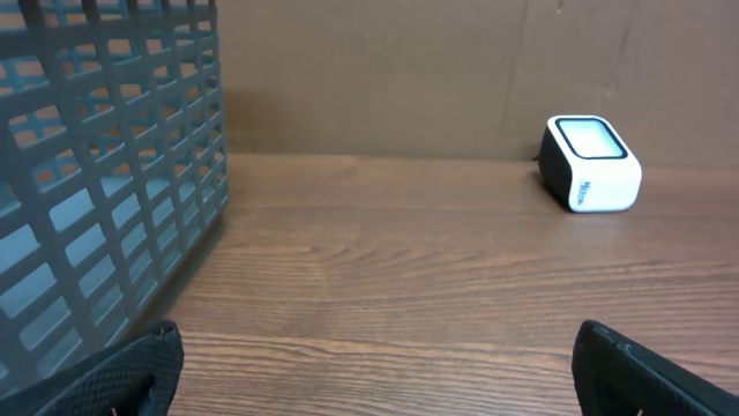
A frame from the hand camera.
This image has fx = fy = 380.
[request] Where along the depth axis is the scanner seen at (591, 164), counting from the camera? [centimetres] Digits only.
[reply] 44.9
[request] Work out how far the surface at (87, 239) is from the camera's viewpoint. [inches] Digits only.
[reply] 8.5
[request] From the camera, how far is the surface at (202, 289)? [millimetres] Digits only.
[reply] 349
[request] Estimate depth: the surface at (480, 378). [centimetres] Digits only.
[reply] 27.3
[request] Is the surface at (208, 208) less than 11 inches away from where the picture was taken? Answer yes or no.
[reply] No.
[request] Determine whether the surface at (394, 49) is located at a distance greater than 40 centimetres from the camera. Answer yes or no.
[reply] Yes.
